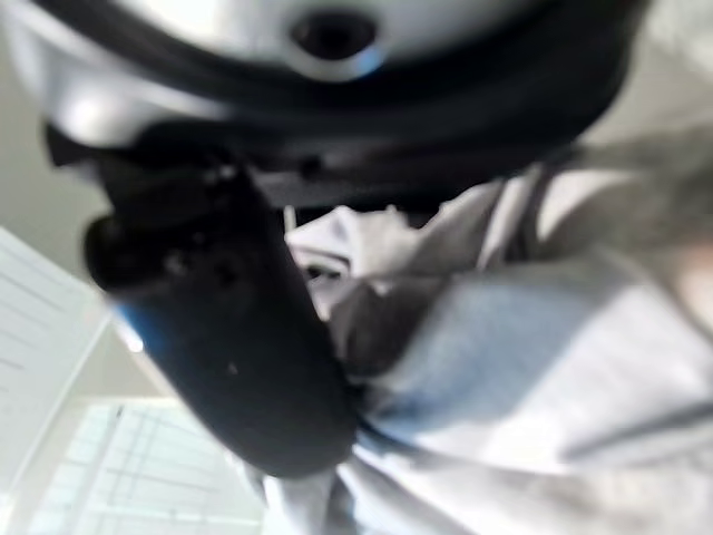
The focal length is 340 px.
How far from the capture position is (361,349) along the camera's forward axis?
9.6cm

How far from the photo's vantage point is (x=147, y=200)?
0.061 metres

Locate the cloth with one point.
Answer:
(524,334)

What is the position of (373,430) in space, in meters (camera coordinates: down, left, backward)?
(0.044, -0.005, -0.097)

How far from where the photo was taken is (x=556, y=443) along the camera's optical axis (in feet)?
0.254

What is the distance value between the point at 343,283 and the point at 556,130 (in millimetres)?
68

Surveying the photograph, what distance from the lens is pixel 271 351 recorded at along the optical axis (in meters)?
0.076

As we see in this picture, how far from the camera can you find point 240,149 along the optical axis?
0.062 m

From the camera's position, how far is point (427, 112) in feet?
0.190

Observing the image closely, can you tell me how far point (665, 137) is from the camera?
105 mm

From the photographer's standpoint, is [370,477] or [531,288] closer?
[531,288]

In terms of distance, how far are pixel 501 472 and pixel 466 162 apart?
7.9 centimetres

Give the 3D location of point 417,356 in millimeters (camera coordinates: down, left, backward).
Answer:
(20, -16, -89)

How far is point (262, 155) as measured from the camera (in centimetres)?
6.4

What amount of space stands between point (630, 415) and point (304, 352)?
7.0 cm

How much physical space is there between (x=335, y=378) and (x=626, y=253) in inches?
2.90

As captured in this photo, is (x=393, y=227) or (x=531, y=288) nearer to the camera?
(x=531, y=288)
